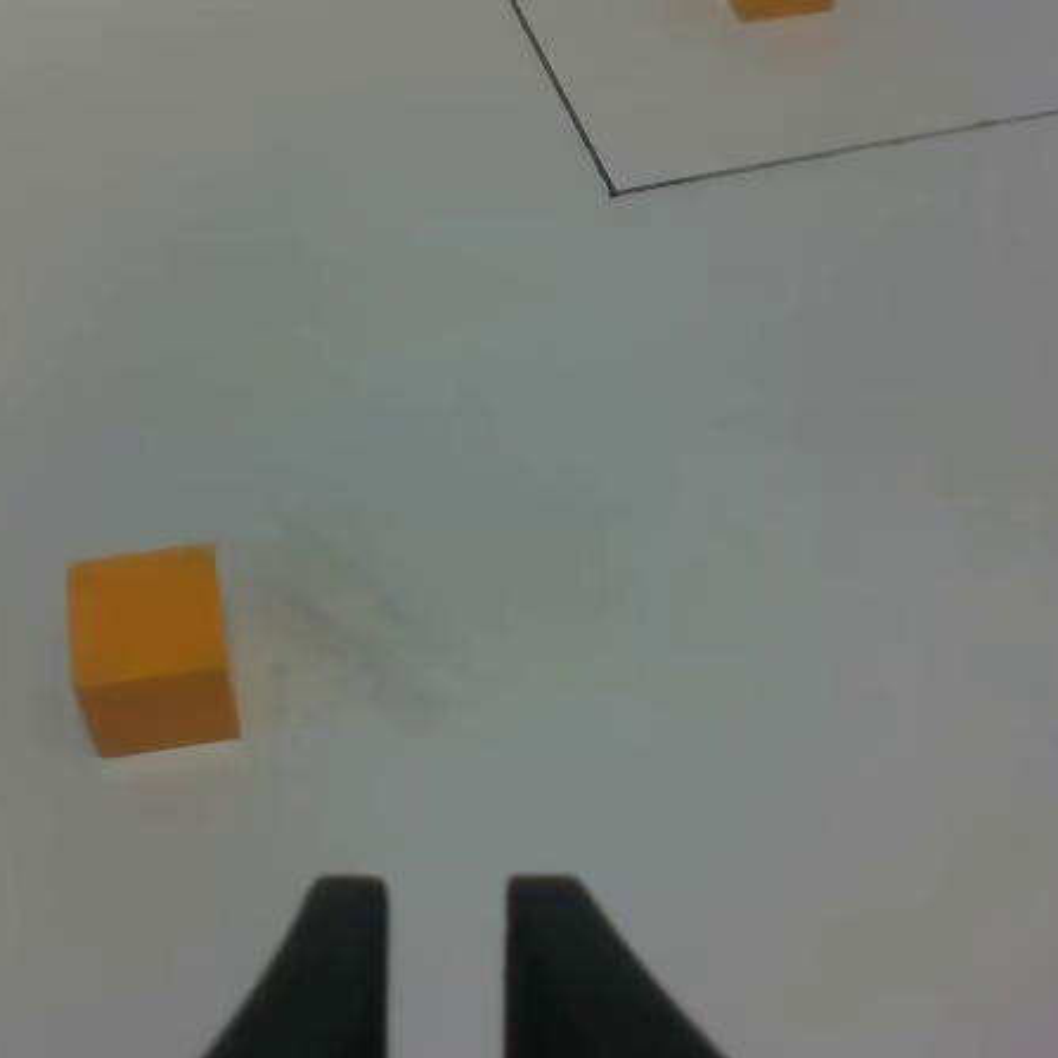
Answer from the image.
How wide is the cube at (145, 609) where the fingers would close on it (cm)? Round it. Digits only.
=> 4
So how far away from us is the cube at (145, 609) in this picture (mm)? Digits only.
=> 375
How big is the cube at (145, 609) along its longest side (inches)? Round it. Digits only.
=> 2
